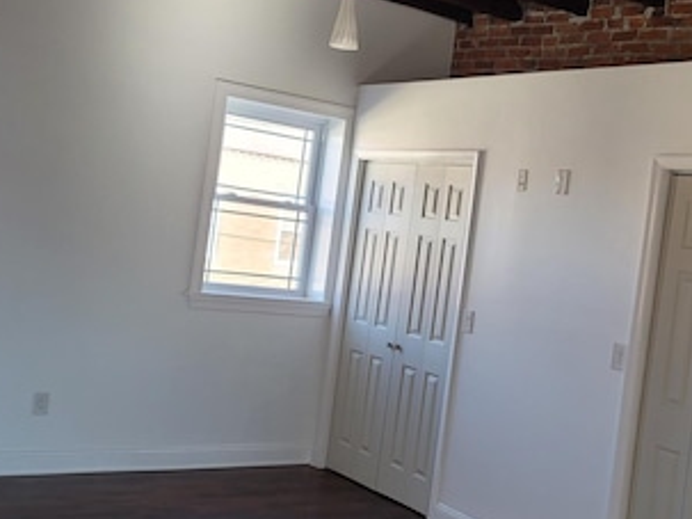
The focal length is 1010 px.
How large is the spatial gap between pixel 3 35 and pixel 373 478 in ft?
10.1

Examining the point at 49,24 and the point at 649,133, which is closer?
the point at 649,133

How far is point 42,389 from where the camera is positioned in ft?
18.2

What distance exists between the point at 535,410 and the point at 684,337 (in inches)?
36.8

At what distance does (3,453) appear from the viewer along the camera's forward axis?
5505mm

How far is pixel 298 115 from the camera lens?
624 cm

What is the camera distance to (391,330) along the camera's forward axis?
5914 mm

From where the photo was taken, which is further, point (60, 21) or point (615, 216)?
point (60, 21)

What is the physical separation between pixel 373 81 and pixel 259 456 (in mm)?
2393

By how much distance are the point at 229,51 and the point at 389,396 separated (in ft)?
7.08

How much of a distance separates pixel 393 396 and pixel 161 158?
1.85m

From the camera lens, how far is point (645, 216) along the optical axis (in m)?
4.26

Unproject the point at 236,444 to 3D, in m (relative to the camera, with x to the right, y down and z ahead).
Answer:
(-0.64, 1.10, 6.14)

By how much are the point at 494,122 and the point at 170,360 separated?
2.27 m

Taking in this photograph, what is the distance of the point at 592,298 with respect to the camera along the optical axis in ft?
14.8

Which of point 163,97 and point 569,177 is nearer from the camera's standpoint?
point 569,177

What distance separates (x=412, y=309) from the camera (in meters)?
5.77

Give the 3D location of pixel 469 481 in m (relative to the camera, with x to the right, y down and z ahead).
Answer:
(0.64, 1.14, 5.16)

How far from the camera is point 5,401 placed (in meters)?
5.48

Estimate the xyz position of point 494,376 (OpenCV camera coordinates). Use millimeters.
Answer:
(752, 590, 5070)

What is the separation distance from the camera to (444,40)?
6.45 metres
